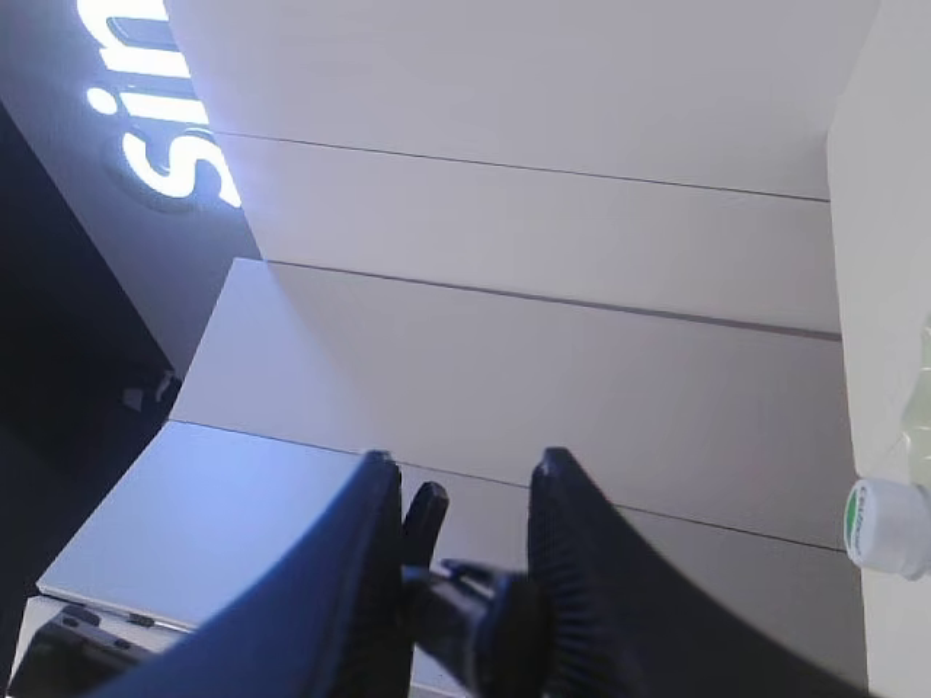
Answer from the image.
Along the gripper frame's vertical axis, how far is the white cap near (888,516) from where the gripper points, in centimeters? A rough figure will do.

9 cm down

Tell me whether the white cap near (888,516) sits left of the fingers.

no

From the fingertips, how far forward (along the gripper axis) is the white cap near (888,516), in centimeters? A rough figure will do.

10 cm

